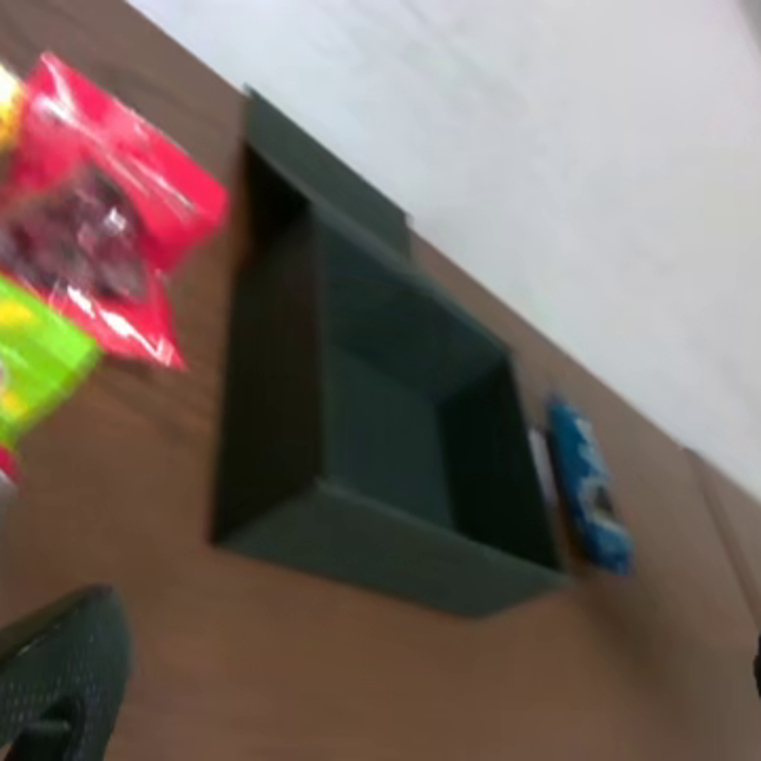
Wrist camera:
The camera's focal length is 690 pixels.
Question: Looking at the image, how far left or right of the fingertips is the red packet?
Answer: Left: 15.5 centimeters

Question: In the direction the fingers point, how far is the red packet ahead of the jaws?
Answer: 25.3 centimeters

